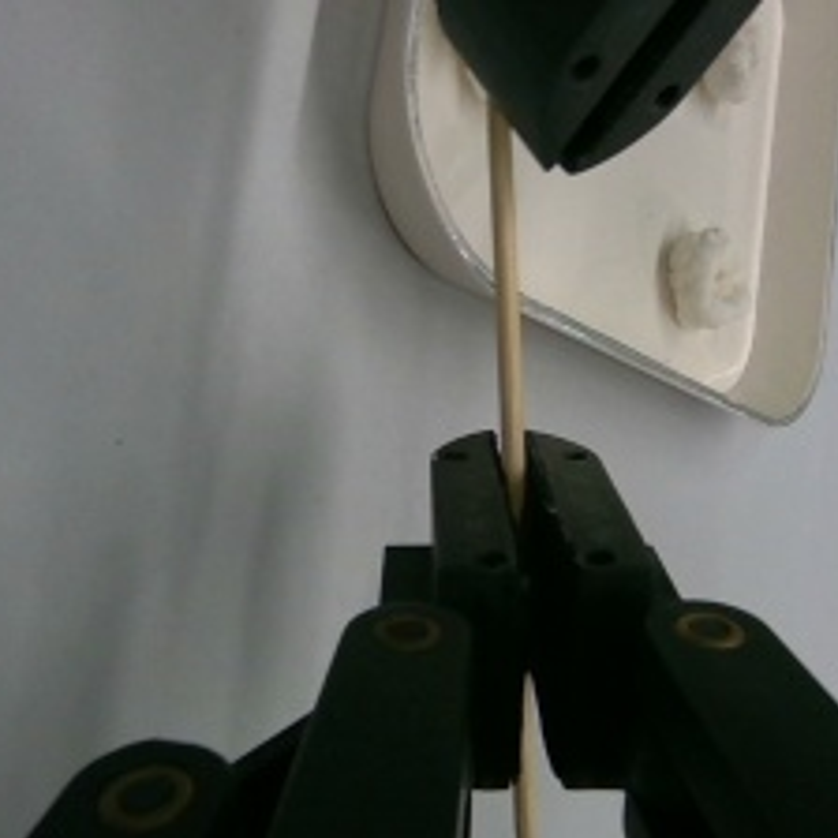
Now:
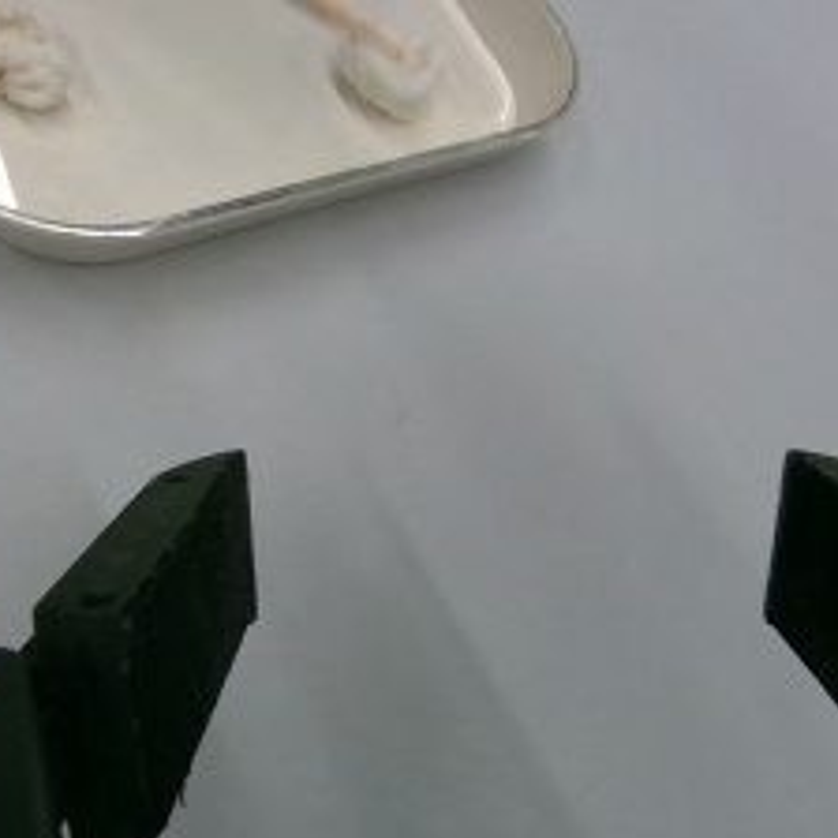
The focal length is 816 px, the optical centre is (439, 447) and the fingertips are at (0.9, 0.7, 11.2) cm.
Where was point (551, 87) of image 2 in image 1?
[783, 392]
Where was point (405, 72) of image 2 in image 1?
[717, 295]
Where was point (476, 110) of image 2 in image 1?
[722, 355]
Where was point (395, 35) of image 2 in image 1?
[728, 260]
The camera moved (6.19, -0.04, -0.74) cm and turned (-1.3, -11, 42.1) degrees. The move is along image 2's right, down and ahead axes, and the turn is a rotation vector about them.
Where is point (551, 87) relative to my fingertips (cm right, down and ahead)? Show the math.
Same point in image 1: (783, 392)
Lens distortion: small
Without the rotation = (783, 392) rotated by (1.3, 11, -42.1) degrees = (822, 72)
Disparity in x = 822 − 551 = 271 px
Pixels from centre = 822 − 439 = 383 px
Depth = (focal length × move right − pixels from centre × move ahead) / disparity = (816 × 6.19 − 383 × (-0.74)) / 271 = (5051.04 − (-283.42)) / 271 = 5334.46 / 271 = 19.7 cm
Right of the camera = (x − centre x) × depth / focal length = (551 − 439) × 19.7 / 816 = 2.7 cm
Down from the camera = (y − centre y) × depth / focal length = (87 − 447) × 19.7 / 816 = -8.7 cm
Offset = (right, down, depth) − fingertips = (2.7, -8.7, 19.7) − (0.9, 0.7, 11.2) = (1.8, -9.4, 8.5) cm
Between the fingers? no
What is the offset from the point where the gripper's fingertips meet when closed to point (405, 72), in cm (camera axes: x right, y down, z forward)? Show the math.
Same point in image 1: (717, 295)
Lens distortion: small
Without the rotation = (717, 295) rotated by (1.3, 11, -42.1) degrees = (693, 50)
Disparity in x = 693 − 405 = 288 px
Pixels from centre = 693 − 439 = 254 px
Depth = (focal length × move right − pixels from centre × move ahead) / disparity = (816 × 6.19 − 254 × (-0.74)) / 288 = (5051.04 − (-187.96)) / 288 = 5239 / 288 = 18.2 cm
Right of the camera = (x − centre x) × depth / focal length = (405 − 439) × 18.2 / 816 = -0.8 cm
Down from the camera = (y − centre y) × depth / focal length = (72 − 447) × 18.2 / 816 = -8.4 cm
Offset = (right, down, depth) − fingertips = (-0.8, -8.4, 18.2) − (0.9, 0.7, 11.2) = (-1.7, -9.1, 7.0) cm
Between the fingers? no
